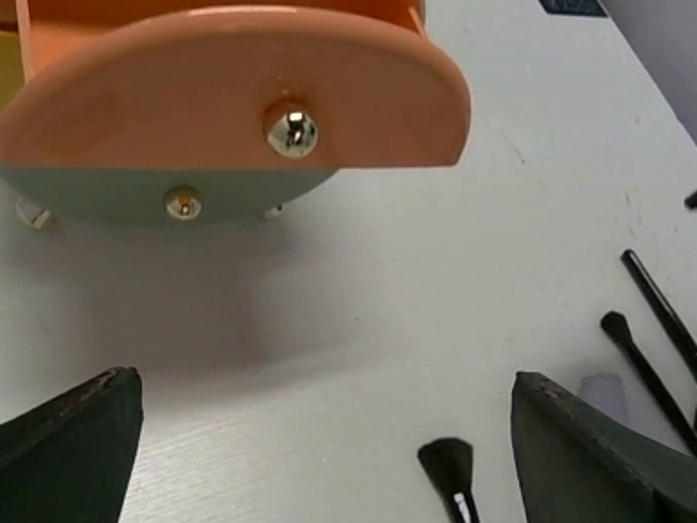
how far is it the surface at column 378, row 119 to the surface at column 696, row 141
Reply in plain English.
Straight-line distance, the surface at column 378, row 119 to the surface at column 696, row 141: 69.5 centimeters.

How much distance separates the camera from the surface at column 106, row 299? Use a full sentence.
The surface at column 106, row 299 appears at a camera distance of 44.3 centimeters.

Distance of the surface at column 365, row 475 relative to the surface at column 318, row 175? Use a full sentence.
The 3D distance between the surface at column 318, row 175 and the surface at column 365, row 475 comes to 19.6 centimeters.

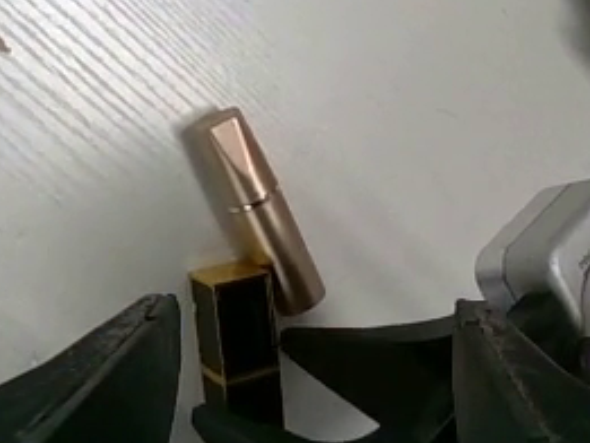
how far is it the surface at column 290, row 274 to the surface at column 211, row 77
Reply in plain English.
Straight-line distance, the surface at column 290, row 274 to the surface at column 211, row 77: 7.7 centimeters.

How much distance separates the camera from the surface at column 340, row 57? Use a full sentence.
The surface at column 340, row 57 appears at a camera distance of 34.8 centimeters.

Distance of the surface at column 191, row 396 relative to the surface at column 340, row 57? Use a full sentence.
The 3D distance between the surface at column 340, row 57 and the surface at column 191, row 396 comes to 14.2 centimeters.

